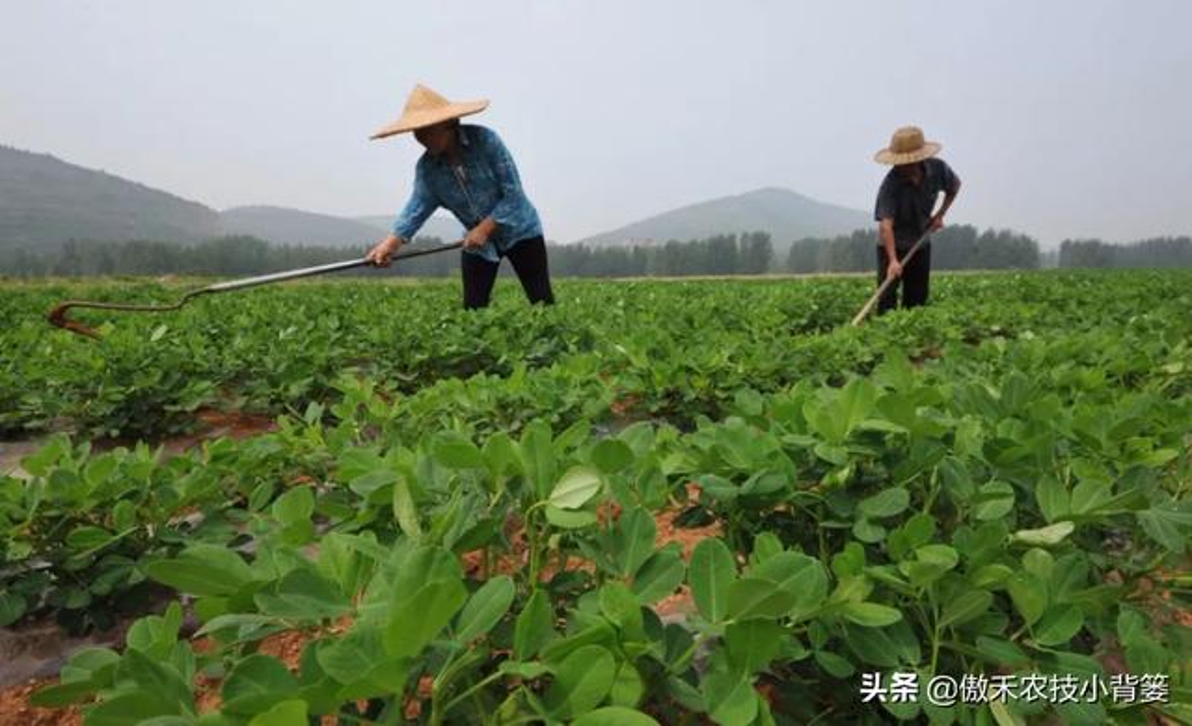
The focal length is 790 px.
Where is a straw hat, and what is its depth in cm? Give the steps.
Pixel: (429, 112)
Endpoints: (369, 136), (487, 99)
Size in the image = √((487 − 369)² + (136 − 99)²) = 124 px
Physical size ≈ 46.4 cm
Distance from the camera = focal length × physical size ÷ size in the image = 790 × 46.4 ÷ 124 = 295.6 cm
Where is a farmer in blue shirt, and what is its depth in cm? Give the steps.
Pixel: (470, 198)
Endpoints: (412, 94), (531, 302)
Size in the image = √((531 − 412)² + (302 − 94)²) = 240 px
Physical size ≈ 93.1 cm
Distance from the camera = focal length × physical size ÷ size in the image = 790 × 93.1 ÷ 240 = 306.5 cm
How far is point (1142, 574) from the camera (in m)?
1.094
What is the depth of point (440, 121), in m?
2.835
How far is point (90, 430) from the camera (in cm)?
210.6
